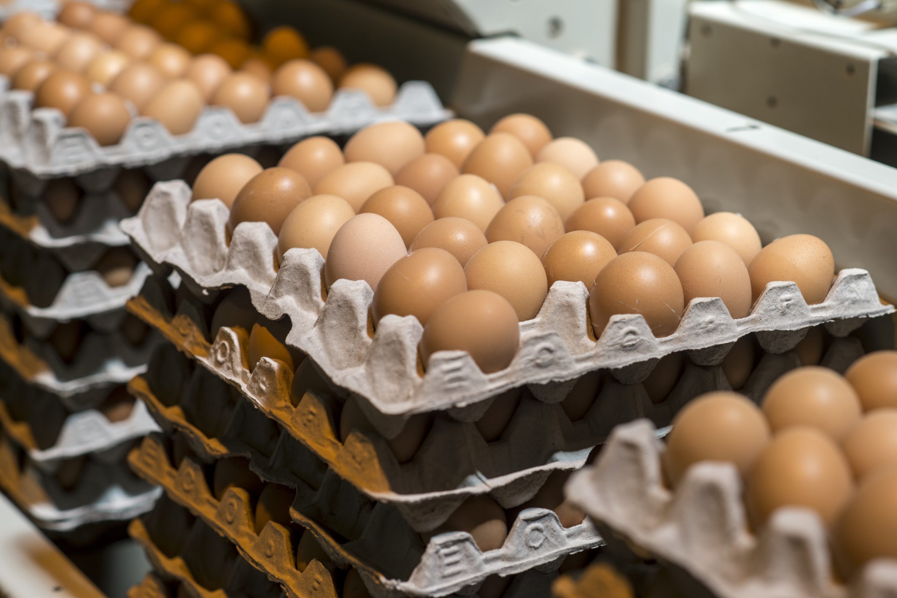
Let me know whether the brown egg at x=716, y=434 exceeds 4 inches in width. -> no
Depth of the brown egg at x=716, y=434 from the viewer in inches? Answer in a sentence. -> The distance between the camera and the brown egg at x=716, y=434 comes out to 24.8 inches.
